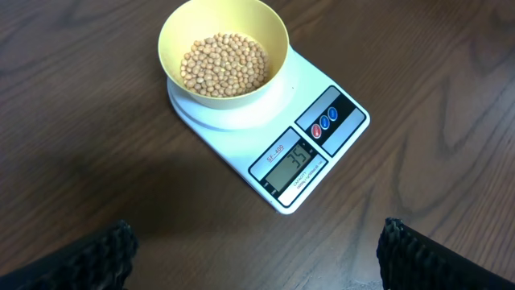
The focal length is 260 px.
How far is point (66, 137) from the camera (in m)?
0.283
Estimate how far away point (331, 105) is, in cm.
29.4
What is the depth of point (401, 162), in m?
0.294
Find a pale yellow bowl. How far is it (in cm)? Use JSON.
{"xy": [204, 17], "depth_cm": 27.1}
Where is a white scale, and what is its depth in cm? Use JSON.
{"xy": [282, 138], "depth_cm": 27.4}
